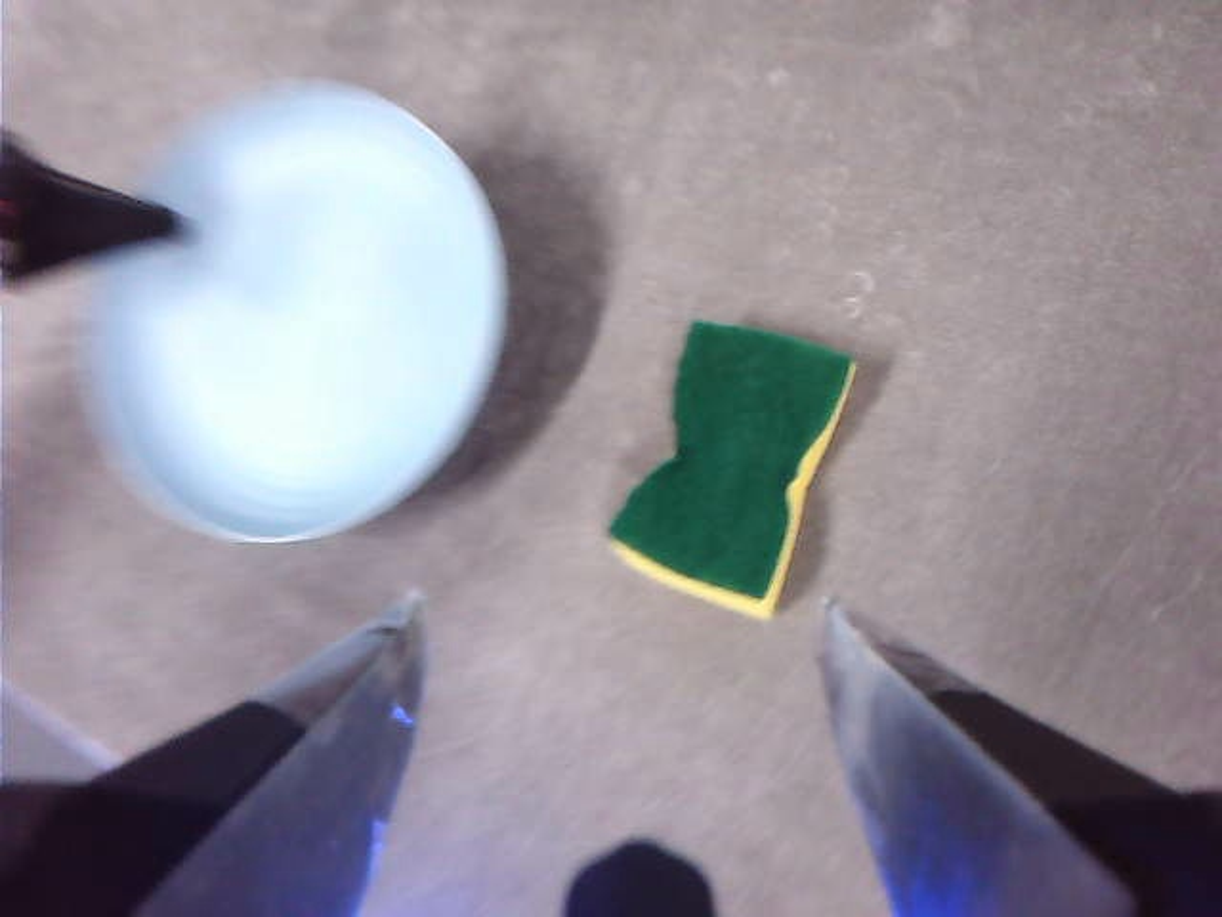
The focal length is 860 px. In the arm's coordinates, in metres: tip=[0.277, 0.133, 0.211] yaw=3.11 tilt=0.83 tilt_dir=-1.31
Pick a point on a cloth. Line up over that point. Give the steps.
Cloth: pixel (736, 465)
Where the gripper would land: (789, 747)
Offset right in the picture: about -0.009 m
Offset up in the picture: about 0.096 m
Picture right, in the arm's axes = (cos(yaw), sin(yaw)) = (cos(3.11), sin(3.11)) = (-1.000, 0.032)
Picture up, in the arm's axes = (-sin(yaw), cos(yaw)) = (-0.032, -1.000)
Move = offset right * picture right + offset up * picture up = -0.009 * (-1.000, 0.032) + 0.096 * (-0.032, -1.000) = (0.006, -0.096) m
New position = tip + move = (0.277, 0.133) + (0.006, -0.096) = (0.283, 0.037) m
Length of the move = sqrt(0.006^2 + (-0.096)^2) = 0.096 m
Lined up before the move (within 0.02 m)? 0.096 >= 0.02, so no
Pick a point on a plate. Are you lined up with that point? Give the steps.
Plate: pixel (289, 316)
Where the gripper would land: (789, 747)
Offset right in the picture: about -0.224 m
Offset up in the picture: about 0.199 m
Picture right, in the arm's axes = (cos(yaw), sin(yaw)) = (cos(3.11), sin(3.11)) = (-1.000, 0.032)
Picture up, in the arm's axes = (-sin(yaw), cos(yaw)) = (-0.032, -1.000)
Move = offset right * picture right + offset up * picture up = -0.224 * (-1.000, 0.032) + 0.199 * (-0.032, -1.000) = (0.218, -0.206) m
New position = tip + move = (0.277, 0.133) + (0.218, -0.206) = (0.495, -0.073) m
Length of the move = sqrt(0.218^2 + (-0.206)^2) = 0.300 m
Lined up (within 0.02 m)? 0.300 >= 0.02, so no
